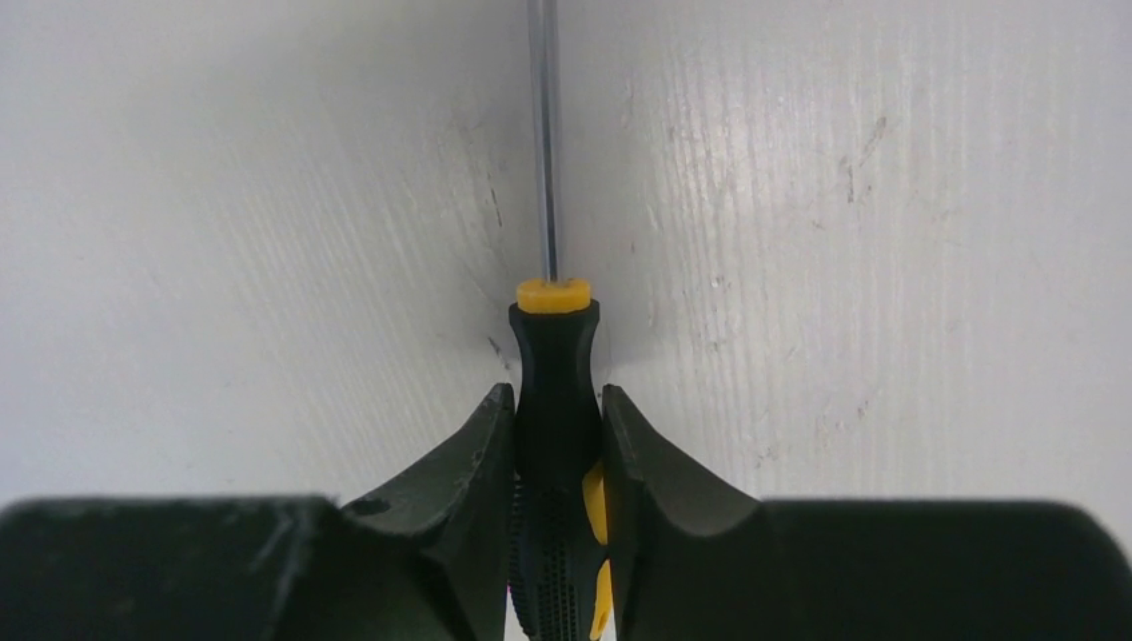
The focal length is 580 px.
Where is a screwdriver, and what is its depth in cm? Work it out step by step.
Pixel: (559, 537)
Edge pixels: (510, 322), (598, 318)
Size in the image = sqrt((598 - 510)^2 + (322 - 318)^2) = 88 px
Physical size: about 2.0 cm
Distance from the camera = focal length * physical size / size in the image = 580 * 2.0 / 88 = 13.2 cm
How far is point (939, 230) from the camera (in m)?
0.14
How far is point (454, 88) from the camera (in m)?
0.14
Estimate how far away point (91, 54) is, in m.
0.14
